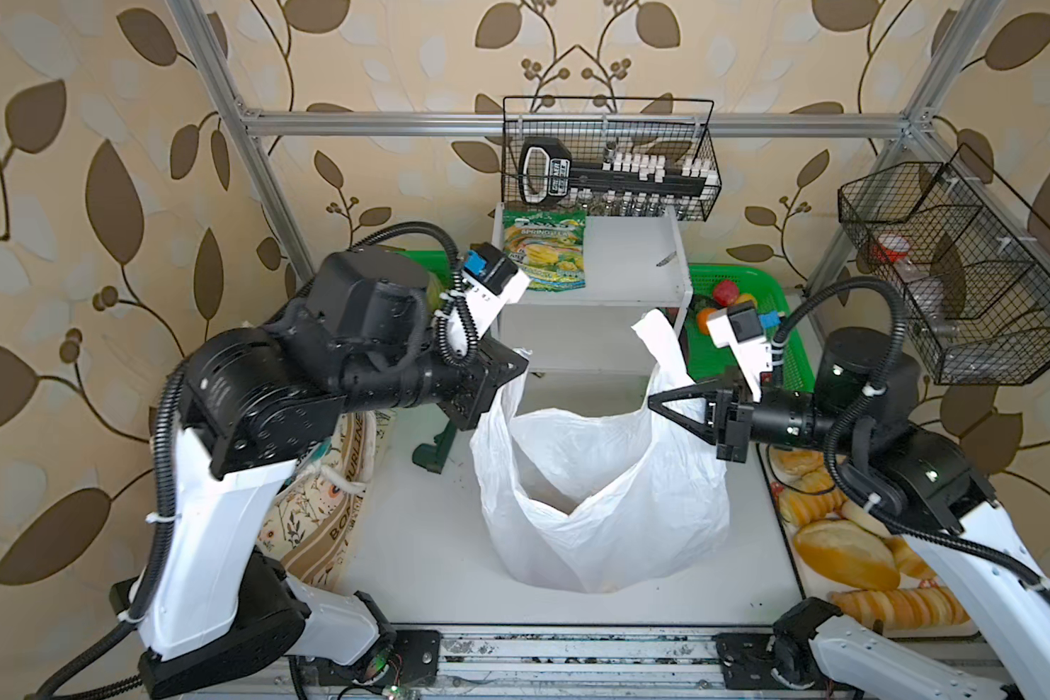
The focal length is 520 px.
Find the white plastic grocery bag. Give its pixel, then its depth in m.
(585, 499), 0.576 m
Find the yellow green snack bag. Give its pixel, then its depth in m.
(549, 249), 0.783 m
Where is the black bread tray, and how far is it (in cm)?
(852, 560), 77.9 cm
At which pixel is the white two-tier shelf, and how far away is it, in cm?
(630, 258), 81.5 cm
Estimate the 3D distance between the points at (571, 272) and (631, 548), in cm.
38.6
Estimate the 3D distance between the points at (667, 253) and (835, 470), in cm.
44.6
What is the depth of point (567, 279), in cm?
76.0
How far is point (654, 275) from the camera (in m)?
0.782
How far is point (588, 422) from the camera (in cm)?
64.2
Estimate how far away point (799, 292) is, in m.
1.257
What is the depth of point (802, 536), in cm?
84.3
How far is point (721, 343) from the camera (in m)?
0.502
